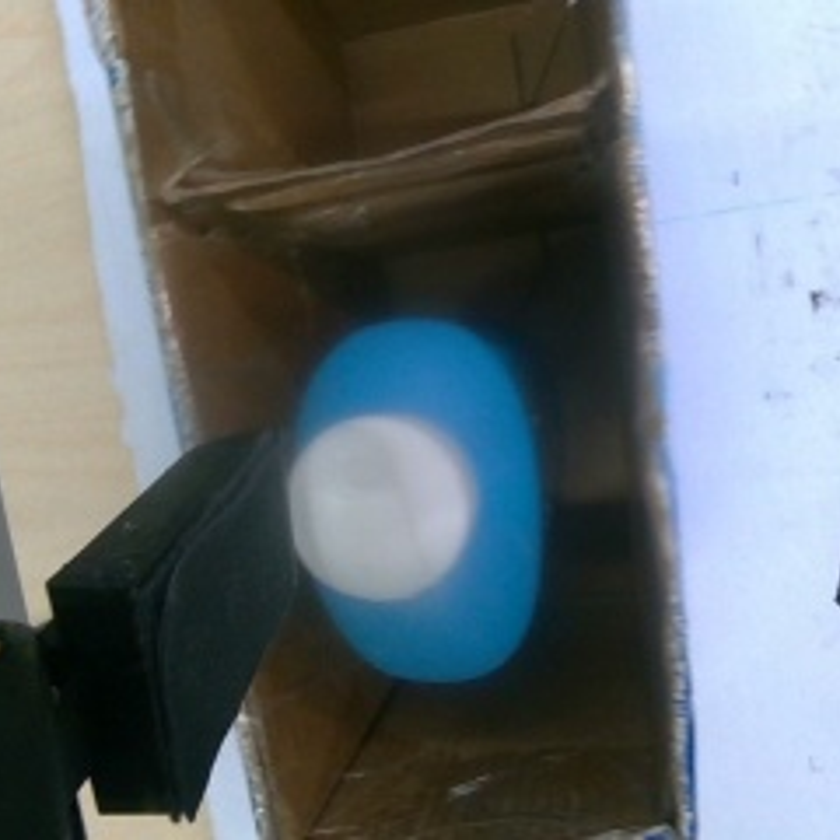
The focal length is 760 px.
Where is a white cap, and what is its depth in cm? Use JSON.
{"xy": [383, 498], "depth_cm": 12.7}
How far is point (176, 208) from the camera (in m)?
0.166
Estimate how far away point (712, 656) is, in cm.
32.3
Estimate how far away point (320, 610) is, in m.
0.210
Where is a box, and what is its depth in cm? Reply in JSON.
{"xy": [446, 92], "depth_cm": 30.4}
